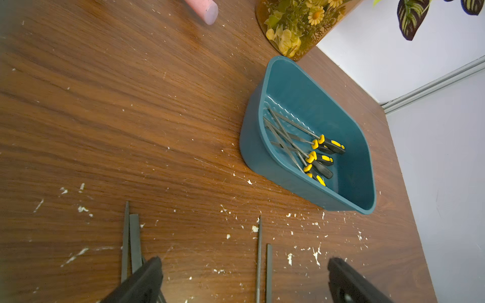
> The amber plant jar at pixel (295, 22) within 7.9 in of the fingers' ends?
[A] Yes
[B] No
B
> The teal storage box at pixel (287, 91) within 6.2 in of the fingers' ends?
[A] Yes
[B] No
B
